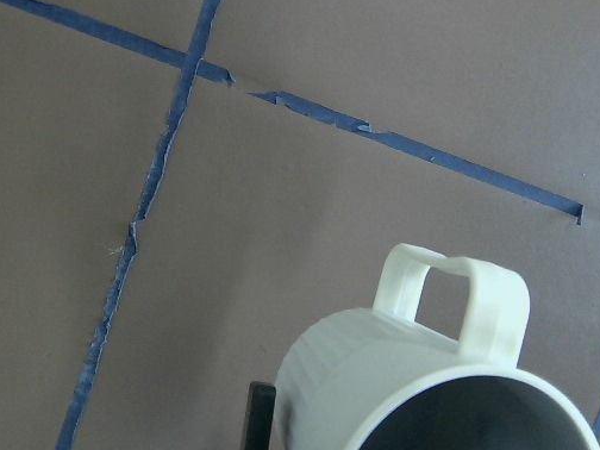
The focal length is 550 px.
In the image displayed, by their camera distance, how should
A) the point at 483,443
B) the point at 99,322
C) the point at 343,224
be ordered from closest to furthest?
1. the point at 483,443
2. the point at 99,322
3. the point at 343,224

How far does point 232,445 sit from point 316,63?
0.874 ft

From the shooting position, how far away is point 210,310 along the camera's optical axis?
1.210ft

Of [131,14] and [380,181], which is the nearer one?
[131,14]

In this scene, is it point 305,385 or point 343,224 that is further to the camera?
point 343,224

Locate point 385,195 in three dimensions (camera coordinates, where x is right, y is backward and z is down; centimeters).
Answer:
(5.9, -38.4, -2.0)

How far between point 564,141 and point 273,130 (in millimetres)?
217

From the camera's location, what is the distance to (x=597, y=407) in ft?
1.49

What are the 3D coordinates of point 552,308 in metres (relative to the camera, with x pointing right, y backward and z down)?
(0.193, -0.430, 0.064)

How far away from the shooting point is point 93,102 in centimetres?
33.1

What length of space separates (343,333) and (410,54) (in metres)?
0.23

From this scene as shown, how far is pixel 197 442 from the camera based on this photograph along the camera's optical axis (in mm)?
382

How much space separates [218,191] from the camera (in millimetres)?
357

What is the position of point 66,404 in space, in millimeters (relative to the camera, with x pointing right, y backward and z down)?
(-151, -357, 116)

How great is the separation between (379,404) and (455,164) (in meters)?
0.27

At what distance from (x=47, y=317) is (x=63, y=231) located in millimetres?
56

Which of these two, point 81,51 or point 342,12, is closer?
point 81,51

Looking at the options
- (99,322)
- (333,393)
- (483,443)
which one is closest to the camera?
(333,393)

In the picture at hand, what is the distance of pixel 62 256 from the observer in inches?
13.45

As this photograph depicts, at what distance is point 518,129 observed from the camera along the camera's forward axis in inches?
15.71

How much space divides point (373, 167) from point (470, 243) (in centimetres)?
9.4

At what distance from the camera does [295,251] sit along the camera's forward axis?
376 mm

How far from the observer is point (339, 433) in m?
0.16
